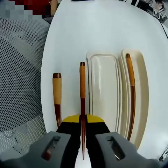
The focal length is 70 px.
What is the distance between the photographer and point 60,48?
13.7 cm

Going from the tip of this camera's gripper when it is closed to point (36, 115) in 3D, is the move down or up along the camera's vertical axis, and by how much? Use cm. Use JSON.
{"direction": "down", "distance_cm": 2.6}

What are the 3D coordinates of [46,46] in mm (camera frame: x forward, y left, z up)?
(139, 86, 86)

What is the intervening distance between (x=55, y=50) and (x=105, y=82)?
119 mm

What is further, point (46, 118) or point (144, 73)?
point (46, 118)

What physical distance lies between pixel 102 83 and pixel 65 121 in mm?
85

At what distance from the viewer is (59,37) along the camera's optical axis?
0.458 ft

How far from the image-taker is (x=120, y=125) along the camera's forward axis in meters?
0.12

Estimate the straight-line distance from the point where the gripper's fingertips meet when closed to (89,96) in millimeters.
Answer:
31

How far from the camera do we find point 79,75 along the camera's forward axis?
131 millimetres

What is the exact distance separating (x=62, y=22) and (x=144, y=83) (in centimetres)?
24.6

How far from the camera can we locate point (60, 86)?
12.7cm

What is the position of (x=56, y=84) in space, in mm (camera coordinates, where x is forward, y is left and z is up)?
(124, 49, -1)

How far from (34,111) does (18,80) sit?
8.0cm

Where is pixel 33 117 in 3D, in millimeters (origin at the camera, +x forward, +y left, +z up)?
(134, 119, -80)

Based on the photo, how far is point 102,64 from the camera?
130 mm

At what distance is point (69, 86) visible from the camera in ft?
0.43

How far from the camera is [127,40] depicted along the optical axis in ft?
0.43

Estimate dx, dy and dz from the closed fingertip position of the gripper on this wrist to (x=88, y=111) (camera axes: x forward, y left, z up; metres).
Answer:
(-0.004, -0.001, 0.003)

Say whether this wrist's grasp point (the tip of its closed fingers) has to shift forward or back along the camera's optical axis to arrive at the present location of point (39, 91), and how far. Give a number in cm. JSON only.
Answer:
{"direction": "forward", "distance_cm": 2.5}

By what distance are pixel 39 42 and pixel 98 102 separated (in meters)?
0.20

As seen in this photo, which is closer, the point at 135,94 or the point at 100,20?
the point at 135,94

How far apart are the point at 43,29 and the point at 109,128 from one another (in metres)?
0.29

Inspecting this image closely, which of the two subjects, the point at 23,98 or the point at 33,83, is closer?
the point at 23,98

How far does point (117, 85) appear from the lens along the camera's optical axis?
126mm
